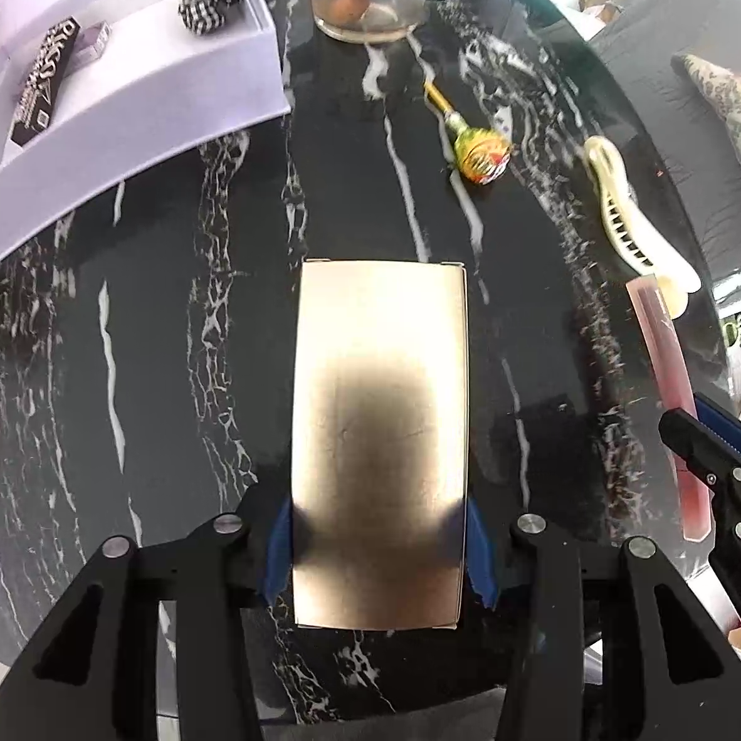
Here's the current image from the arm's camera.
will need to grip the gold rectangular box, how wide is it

roughly 0.044 meters

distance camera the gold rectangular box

roughly 0.091 meters

